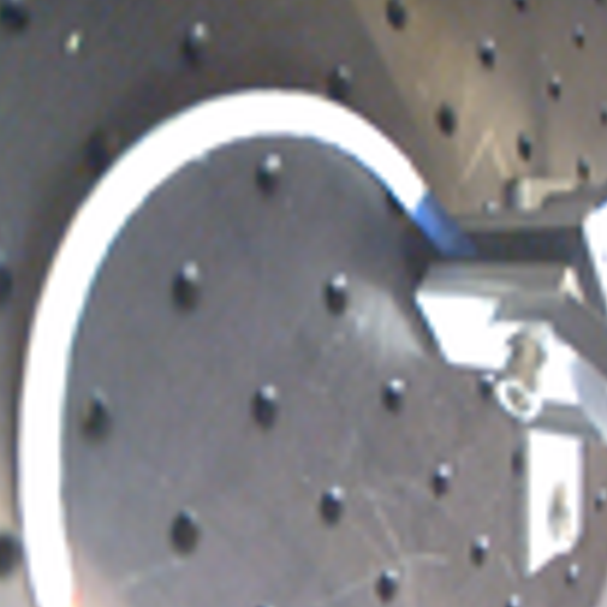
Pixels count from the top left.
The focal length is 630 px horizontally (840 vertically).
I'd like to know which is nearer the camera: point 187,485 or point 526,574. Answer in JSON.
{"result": "point 187,485"}
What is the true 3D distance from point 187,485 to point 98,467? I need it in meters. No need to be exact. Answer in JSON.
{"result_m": 0.02}
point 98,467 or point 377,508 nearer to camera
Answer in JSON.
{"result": "point 98,467"}
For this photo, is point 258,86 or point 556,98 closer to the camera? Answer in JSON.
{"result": "point 258,86"}
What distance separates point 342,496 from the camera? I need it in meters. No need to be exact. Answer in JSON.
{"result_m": 0.14}
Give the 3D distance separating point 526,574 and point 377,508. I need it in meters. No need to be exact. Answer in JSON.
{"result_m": 0.07}
